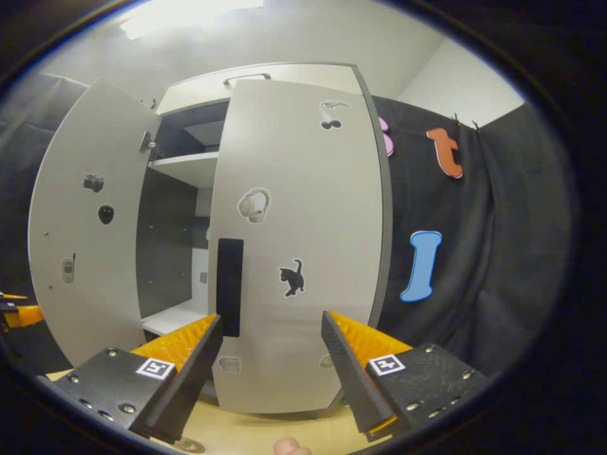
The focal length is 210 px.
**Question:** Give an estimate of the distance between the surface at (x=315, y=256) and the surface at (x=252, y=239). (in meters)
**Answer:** 0.093 meters

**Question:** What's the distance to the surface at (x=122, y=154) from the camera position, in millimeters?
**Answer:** 246 millimeters

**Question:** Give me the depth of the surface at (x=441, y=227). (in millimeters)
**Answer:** 705 millimeters

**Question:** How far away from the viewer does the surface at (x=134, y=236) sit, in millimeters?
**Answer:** 317 millimeters

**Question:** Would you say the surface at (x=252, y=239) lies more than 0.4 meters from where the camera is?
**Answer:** No

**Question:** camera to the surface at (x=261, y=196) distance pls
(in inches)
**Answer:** 10.7 inches

